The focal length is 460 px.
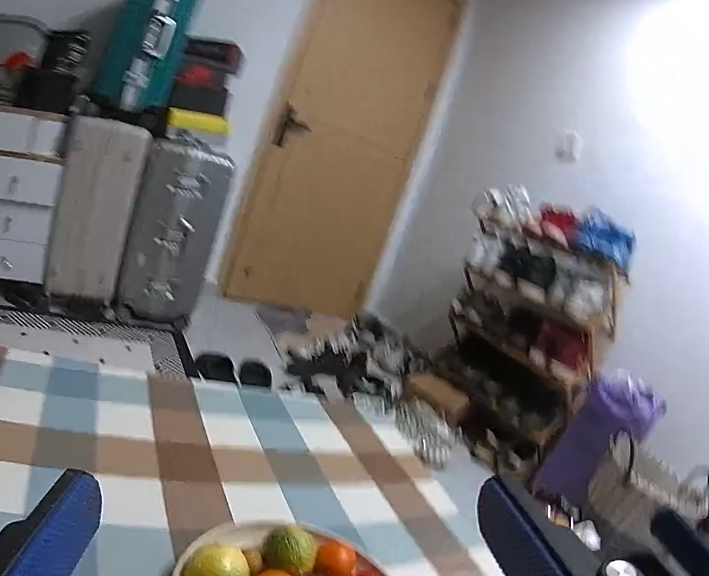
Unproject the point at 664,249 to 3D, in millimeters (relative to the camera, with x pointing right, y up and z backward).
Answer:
(1206, 184, -1454)

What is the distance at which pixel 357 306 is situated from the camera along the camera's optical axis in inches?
113.20

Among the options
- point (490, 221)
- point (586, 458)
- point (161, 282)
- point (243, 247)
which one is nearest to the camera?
point (586, 458)

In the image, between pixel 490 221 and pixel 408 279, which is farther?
pixel 408 279

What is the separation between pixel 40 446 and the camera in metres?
0.361

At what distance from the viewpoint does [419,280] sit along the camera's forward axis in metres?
2.596

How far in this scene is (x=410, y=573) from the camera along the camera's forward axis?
40.5 cm

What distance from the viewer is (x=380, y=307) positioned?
2826 mm

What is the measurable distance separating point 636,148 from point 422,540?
5.979ft

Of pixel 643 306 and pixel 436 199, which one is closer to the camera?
pixel 643 306

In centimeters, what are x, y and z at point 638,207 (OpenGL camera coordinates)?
(116.1, 35.5, -156.5)

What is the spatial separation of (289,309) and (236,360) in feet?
2.911

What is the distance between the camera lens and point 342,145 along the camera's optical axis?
2.433 m

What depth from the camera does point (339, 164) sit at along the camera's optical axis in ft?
8.095

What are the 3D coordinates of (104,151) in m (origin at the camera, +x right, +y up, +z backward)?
(-0.887, 0.529, -1.427)

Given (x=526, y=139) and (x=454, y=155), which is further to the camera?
(x=454, y=155)

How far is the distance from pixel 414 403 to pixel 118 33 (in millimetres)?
1808

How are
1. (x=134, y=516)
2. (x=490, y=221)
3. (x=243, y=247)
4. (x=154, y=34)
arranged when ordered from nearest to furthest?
(x=134, y=516)
(x=154, y=34)
(x=490, y=221)
(x=243, y=247)

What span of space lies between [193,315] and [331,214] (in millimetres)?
974

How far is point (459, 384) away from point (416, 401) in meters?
0.236

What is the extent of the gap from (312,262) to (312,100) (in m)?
0.924

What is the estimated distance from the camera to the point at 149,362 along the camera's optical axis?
1.500 metres

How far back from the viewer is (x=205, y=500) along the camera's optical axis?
0.403m
